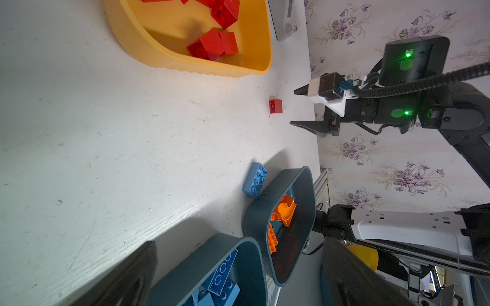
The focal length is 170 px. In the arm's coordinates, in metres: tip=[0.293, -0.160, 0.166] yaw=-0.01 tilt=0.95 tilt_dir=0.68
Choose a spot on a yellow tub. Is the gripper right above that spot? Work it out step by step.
Yellow tub: at (159, 56)
Going straight down, the gripper lands at: (139, 205)
Offset right in the image ≈ -0.004 m
Offset up in the image ≈ 0.146 m
Image right, in the arm's axes = (cos(yaw), sin(yaw)) = (cos(-0.01), sin(-0.01)) = (1.000, -0.010)
Image up, in the arm's axes = (-sin(yaw), cos(yaw)) = (0.010, 1.000)
Move = offset right · image right + offset up · image up = -0.004 · (1.000, -0.010) + 0.146 · (0.010, 1.000) = (-0.003, 0.146) m
Goal = tip + move = (0.293, -0.160) + (-0.003, 0.146) = (0.290, -0.014) m
Length of the move = √((-0.003)² + 0.146²) = 0.146 m
Lined up (within 0.02 m)? 0.146 ≥ 0.02, so no
